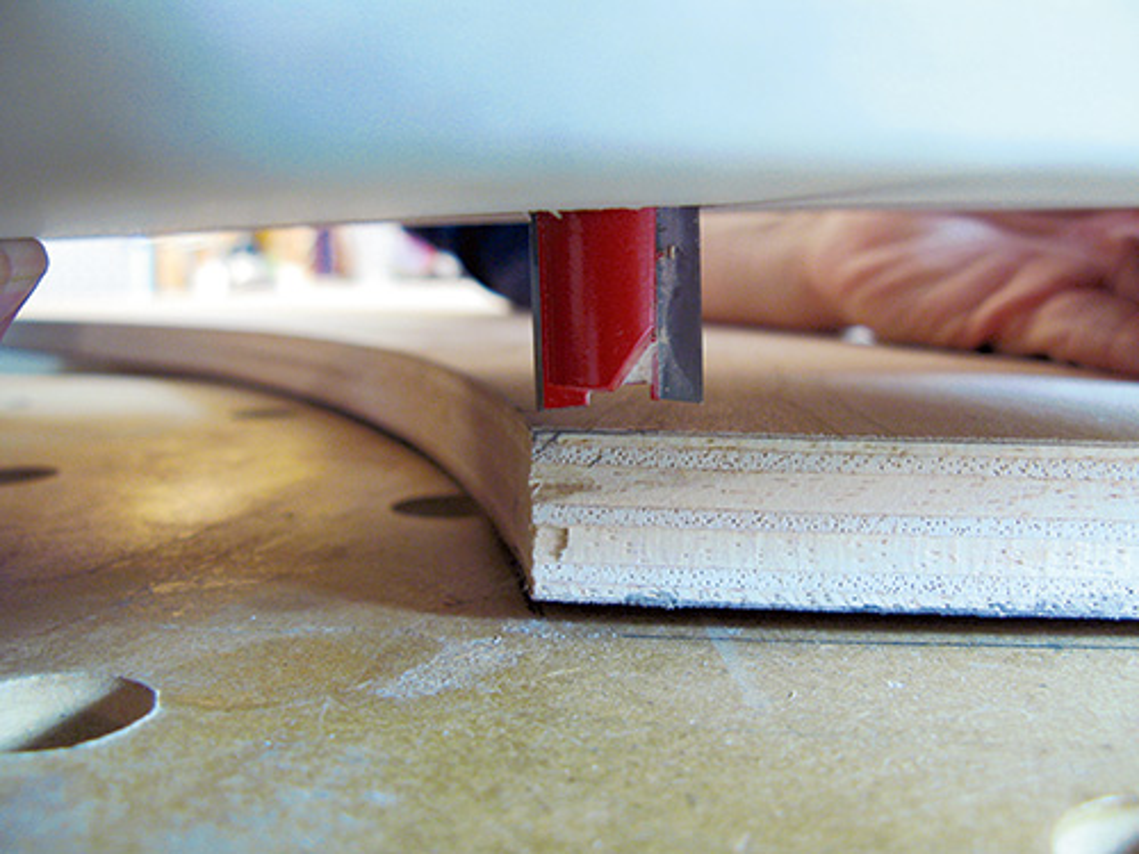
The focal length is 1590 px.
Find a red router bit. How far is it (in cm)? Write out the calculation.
Pixel: (616, 304)
Opposite edges: (611, 390), (620, 210)
Apparent size = sqrt((620 - 611)^2 + (390 - 210)^2) = 180 px
Actual size: about 2.0 cm
Depth = focal length * actual size / apparent size = 1590 * 2.0 / 180 = 17.7 cm
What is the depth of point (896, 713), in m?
0.159
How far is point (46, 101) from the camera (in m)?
0.140
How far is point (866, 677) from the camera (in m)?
0.168
